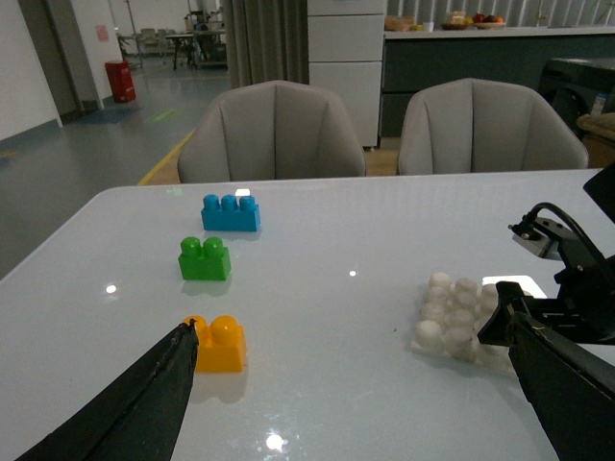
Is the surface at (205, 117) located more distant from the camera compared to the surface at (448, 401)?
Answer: Yes
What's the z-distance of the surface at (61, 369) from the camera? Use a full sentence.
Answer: The distance between the camera and the surface at (61, 369) comes out to 16.6 inches.
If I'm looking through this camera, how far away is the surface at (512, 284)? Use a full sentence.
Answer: The image puts the surface at (512, 284) at a depth of 14.4 inches.
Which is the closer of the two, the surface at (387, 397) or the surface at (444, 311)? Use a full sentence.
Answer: Between the surface at (387, 397) and the surface at (444, 311), the one more in the foreground is the surface at (387, 397).
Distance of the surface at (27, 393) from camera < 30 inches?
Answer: Yes
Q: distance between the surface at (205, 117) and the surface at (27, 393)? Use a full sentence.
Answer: The straight-line distance between the surface at (205, 117) and the surface at (27, 393) is 30.8 inches.
